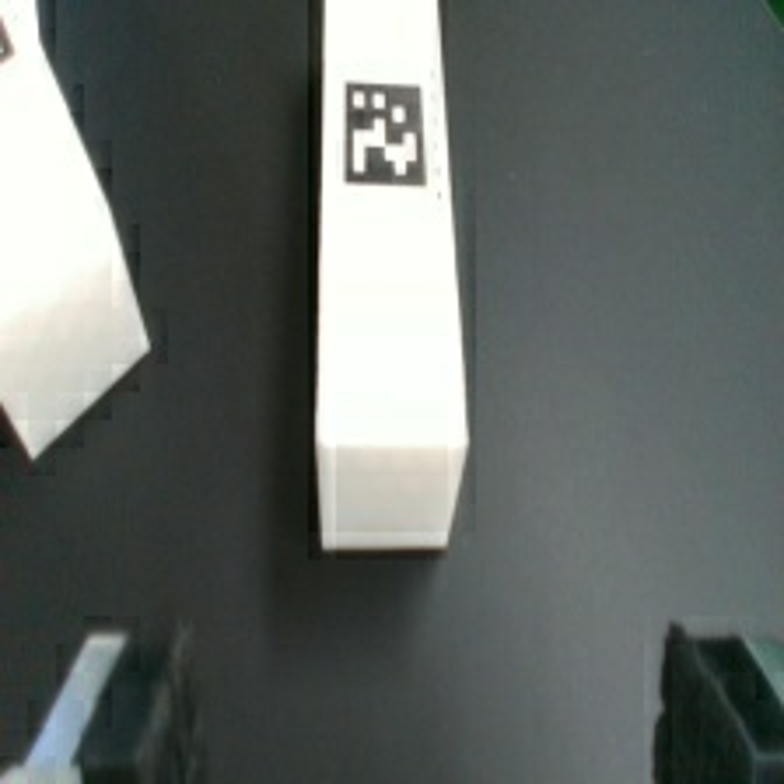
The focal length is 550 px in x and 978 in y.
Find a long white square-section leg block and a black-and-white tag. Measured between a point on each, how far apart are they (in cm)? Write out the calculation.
Long white square-section leg block: pixel (393, 299), depth: about 11.9 cm
Black-and-white tag: pixel (383, 134), depth: about 13.4 cm
Gap in the image plane: about 2.4 cm
Depth gap = 13.4 - 11.9 = 1.5 cm
Distance = sqrt(gap in the image plane^2 + depth gap^2) = sqrt(2.4^2 + 1.5^2) = 2.8 cm
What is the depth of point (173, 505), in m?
0.133
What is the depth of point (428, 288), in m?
0.120
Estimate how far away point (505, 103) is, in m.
0.186
